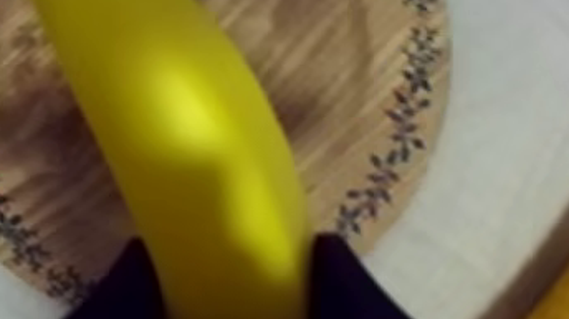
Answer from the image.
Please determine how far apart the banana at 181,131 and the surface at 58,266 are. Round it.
Roughly 11 inches.
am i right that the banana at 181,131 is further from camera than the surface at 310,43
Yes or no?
No.
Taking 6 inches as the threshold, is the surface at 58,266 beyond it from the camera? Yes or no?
Yes.
